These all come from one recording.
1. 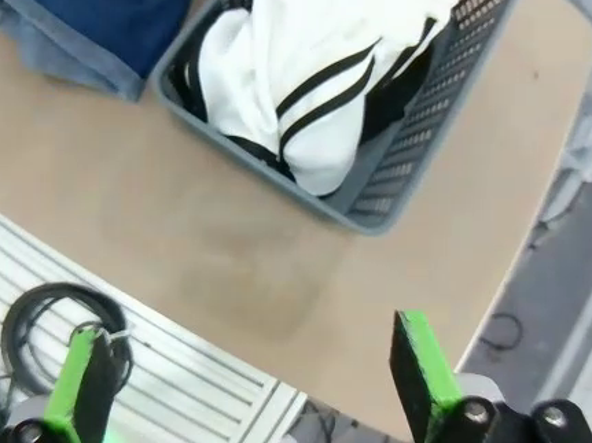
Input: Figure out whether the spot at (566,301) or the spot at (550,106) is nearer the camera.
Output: The spot at (550,106).
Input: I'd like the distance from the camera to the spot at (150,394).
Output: ~61.2 centimeters.
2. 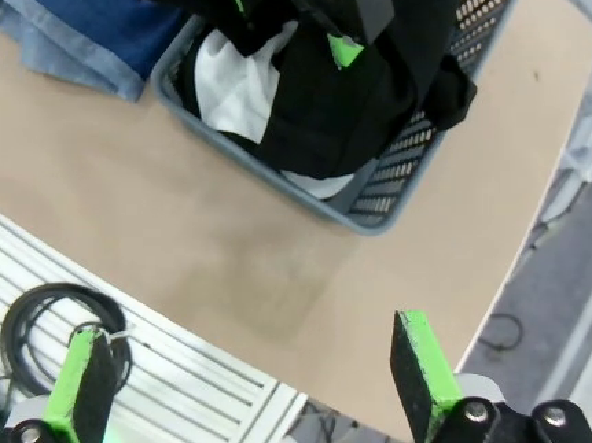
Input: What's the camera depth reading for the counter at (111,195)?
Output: ~47.7 centimeters.
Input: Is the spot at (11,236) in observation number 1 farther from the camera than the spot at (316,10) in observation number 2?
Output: Yep.
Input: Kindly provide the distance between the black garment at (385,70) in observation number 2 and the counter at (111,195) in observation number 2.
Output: ~29.6 centimeters.
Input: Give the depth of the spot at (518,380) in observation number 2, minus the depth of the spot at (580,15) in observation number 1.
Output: 94.5 centimeters.
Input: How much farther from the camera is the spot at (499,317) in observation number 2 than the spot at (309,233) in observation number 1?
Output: 99.4 centimeters.
